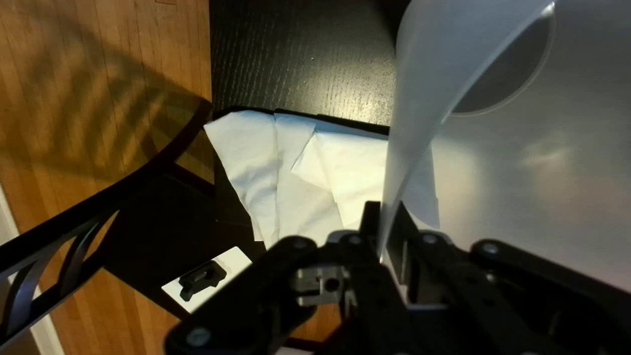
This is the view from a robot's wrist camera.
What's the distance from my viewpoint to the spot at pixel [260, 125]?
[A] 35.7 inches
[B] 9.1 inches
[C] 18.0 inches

C

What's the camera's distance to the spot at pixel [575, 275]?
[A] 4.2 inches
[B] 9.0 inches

A

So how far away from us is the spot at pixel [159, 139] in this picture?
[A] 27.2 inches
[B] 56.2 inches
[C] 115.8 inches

B

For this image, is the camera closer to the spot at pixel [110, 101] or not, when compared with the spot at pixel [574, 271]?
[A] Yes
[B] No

B

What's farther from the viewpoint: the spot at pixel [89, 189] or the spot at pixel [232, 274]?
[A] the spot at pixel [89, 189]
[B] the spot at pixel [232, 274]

A

